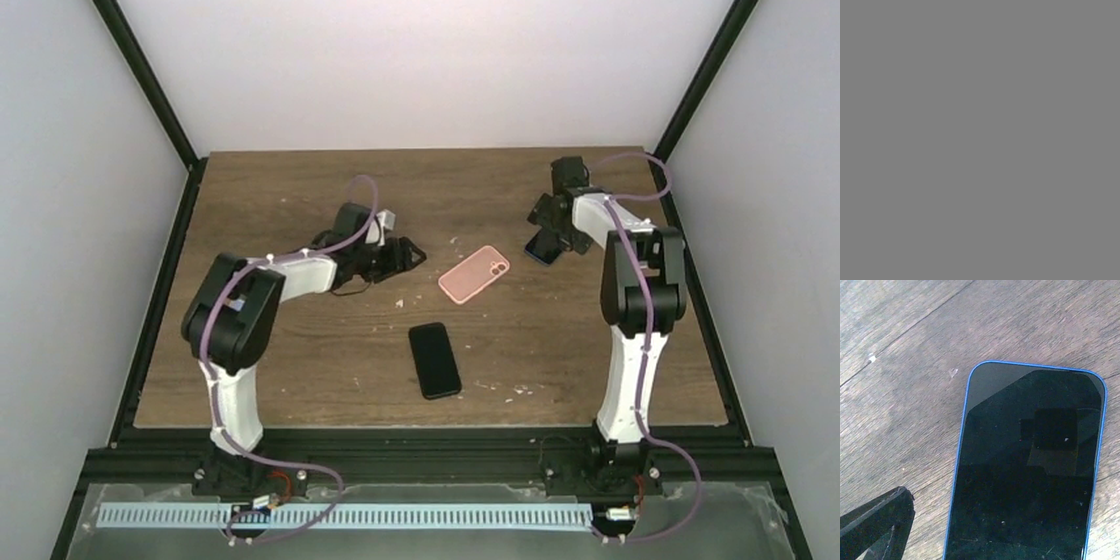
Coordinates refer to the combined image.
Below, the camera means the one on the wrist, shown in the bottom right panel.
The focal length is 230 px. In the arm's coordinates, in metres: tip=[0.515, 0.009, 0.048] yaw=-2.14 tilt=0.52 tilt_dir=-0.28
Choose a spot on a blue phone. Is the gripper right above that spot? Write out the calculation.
Blue phone: at (1027, 455)
Going straight down, the gripper lands at: (1024, 490)
Error right in the image: about 0.002 m
Error up in the image: about 0.018 m
Image right, in the arm's axes = (cos(yaw), sin(yaw)) = (cos(-2.14), sin(-2.14)) = (-0.539, -0.842)
Image up, in the arm's axes = (-sin(yaw), cos(yaw)) = (0.842, -0.539)
Move = error right * image right + error up * image up = 0.002 * (-0.539, -0.842) + 0.018 * (0.842, -0.539) = (0.014, -0.011) m
Goal = tip + move = (0.515, 0.009) + (0.014, -0.011) = (0.529, -0.002) m
Distance to move = sqrt(0.014^2 + (-0.011)^2) = 0.018 m
Lined up (within 0.02 m)? 0.018 < 0.02, so yes
